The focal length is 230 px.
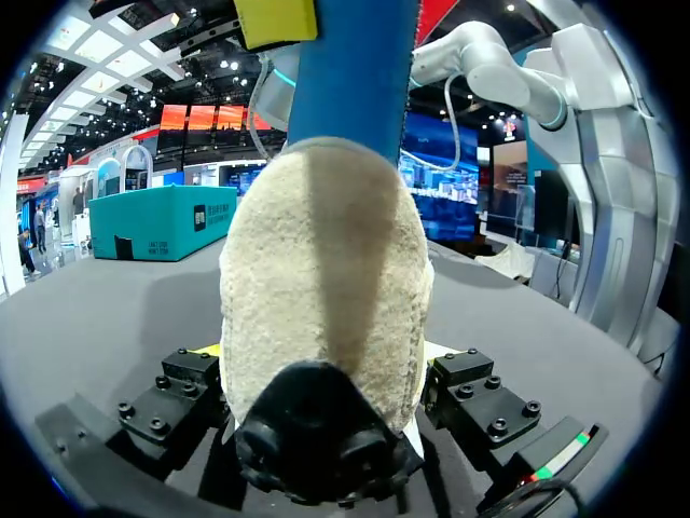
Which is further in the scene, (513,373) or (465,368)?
(513,373)

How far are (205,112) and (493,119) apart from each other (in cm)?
679.0

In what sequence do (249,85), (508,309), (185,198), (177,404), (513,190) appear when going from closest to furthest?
(177,404) → (508,309) → (185,198) → (513,190) → (249,85)

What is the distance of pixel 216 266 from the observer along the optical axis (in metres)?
0.34

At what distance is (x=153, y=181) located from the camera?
406.9cm

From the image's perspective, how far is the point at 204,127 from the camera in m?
4.08

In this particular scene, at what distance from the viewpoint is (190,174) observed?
429.8cm

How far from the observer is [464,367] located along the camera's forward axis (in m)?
0.06

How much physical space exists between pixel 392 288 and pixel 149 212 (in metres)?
0.45

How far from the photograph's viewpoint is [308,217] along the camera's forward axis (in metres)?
0.05

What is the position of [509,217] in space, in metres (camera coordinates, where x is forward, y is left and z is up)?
(3.753, -3.602, 0.863)

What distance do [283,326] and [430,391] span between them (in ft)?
0.21

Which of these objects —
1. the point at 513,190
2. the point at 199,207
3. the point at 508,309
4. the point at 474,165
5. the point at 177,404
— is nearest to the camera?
the point at 177,404

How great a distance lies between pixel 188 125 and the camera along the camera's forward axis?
3.93 m

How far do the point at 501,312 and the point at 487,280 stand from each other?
12.4 centimetres

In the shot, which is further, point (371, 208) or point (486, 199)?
point (486, 199)

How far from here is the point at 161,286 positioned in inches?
9.40

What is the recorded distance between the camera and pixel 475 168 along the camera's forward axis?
87.88 inches

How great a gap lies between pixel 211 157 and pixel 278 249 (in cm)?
568.6

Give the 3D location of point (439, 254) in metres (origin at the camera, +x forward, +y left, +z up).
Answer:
(0.484, -0.230, 0.010)

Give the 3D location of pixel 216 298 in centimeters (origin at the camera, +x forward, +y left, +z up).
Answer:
(23.0, 13.8, -4.5)

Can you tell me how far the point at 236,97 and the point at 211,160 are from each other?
165.8 cm
